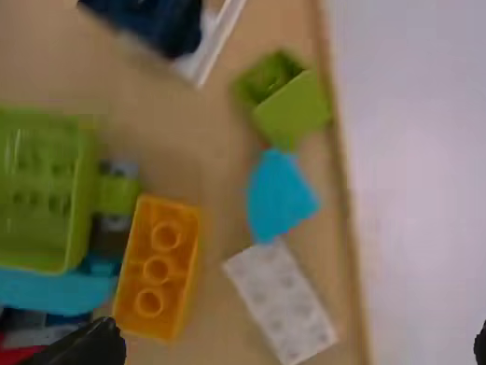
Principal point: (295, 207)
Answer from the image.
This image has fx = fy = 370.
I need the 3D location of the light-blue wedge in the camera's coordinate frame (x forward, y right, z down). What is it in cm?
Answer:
16.2, -0.7, -0.5
